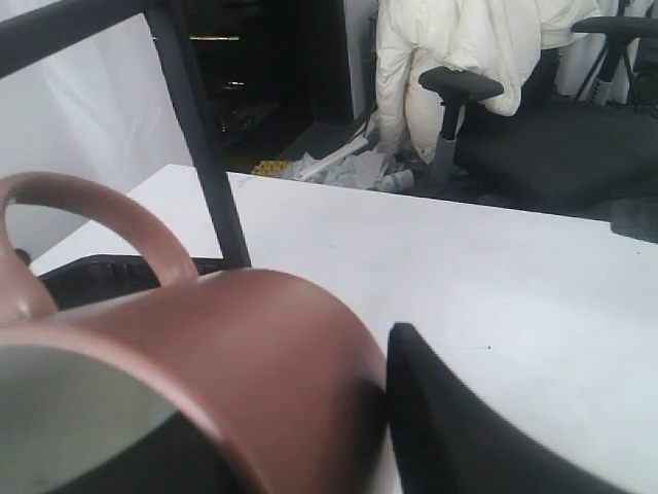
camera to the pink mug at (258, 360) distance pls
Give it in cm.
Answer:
That's 8.7 cm.
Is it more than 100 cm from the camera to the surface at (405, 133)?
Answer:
yes
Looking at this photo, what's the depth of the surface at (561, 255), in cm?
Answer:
Depth: 50.4 cm.
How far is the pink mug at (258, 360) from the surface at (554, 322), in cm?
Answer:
Best guess: 40.8 cm.
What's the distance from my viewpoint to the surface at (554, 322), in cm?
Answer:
I'd estimate 43.5 cm.
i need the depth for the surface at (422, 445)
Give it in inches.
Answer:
About 3.3 in from the camera.
